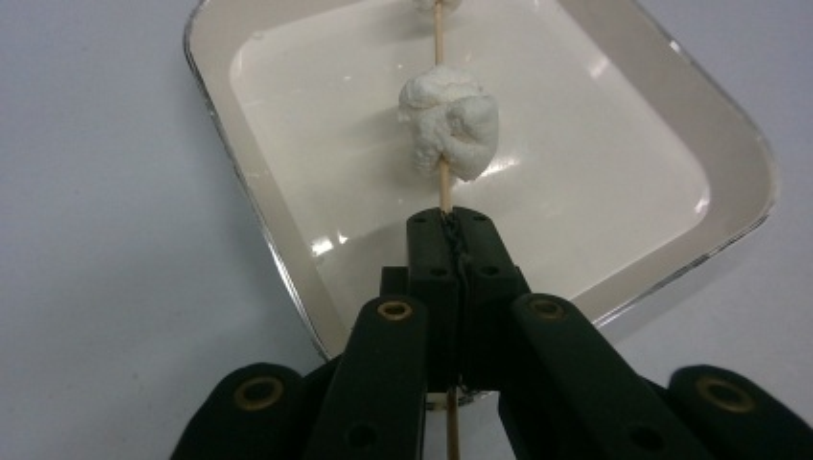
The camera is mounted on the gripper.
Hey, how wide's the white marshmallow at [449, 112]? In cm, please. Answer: Roughly 2.1 centimeters.
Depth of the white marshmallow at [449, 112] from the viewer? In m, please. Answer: Roughly 0.096 meters.
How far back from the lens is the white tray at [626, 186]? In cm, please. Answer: Roughly 14.0 centimeters.
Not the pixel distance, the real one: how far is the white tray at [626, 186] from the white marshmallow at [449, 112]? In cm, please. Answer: Roughly 7.8 centimeters.
